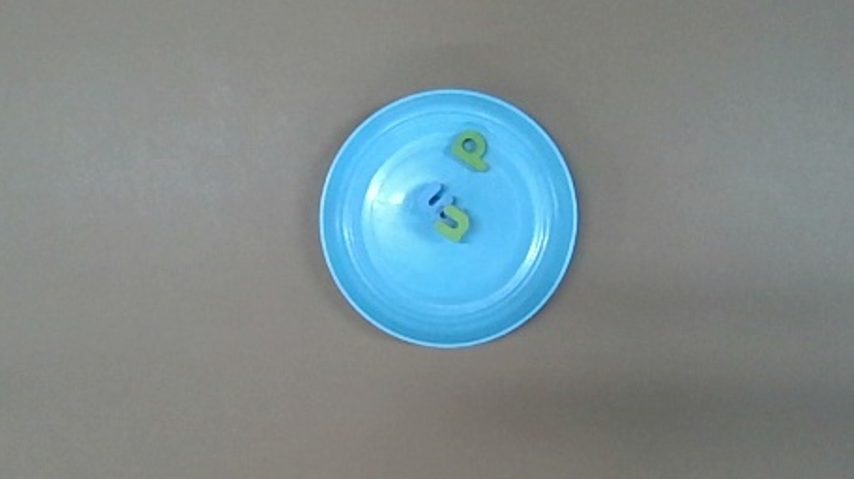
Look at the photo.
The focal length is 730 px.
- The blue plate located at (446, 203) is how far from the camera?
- About 0.572 m.
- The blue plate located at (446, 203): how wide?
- About 0.201 m.
